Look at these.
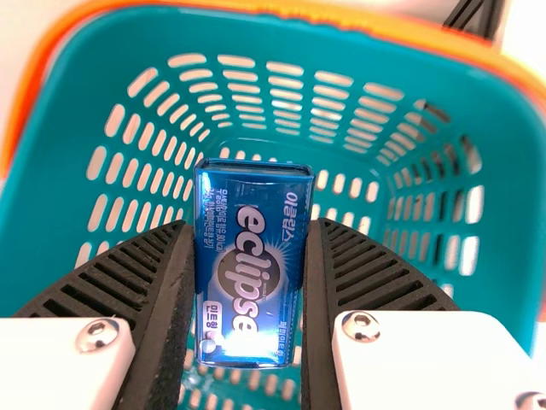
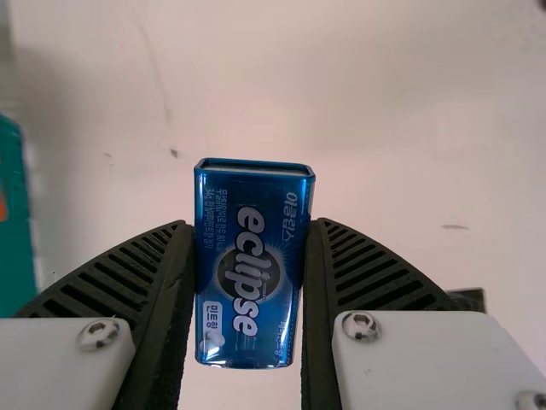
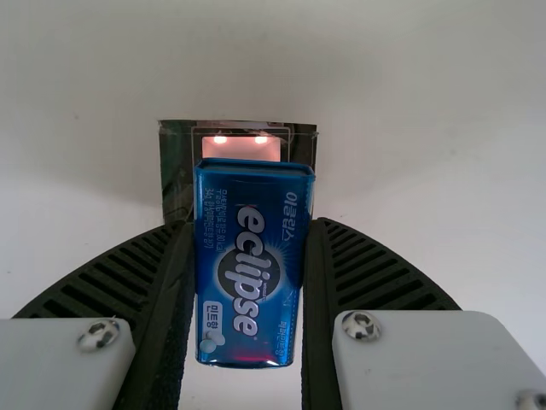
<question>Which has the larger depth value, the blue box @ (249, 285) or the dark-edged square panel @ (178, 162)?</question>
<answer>dark-edged square panel</answer>
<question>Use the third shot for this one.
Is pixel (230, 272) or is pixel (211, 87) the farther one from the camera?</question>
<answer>pixel (211, 87)</answer>
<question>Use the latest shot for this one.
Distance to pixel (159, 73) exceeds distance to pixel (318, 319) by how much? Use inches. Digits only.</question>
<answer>2.2</answer>
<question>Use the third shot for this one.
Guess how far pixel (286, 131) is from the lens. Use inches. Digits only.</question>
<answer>5.8</answer>
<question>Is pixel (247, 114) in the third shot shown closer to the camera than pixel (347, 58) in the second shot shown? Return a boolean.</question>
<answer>True</answer>
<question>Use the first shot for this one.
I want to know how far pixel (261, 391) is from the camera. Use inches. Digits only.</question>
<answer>13.6</answer>
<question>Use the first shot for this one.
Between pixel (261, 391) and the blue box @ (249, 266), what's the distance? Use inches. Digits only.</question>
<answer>11.4</answer>
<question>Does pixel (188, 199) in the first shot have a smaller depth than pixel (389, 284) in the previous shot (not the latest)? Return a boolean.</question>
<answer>False</answer>
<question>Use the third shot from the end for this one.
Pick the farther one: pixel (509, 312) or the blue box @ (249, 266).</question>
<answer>pixel (509, 312)</answer>
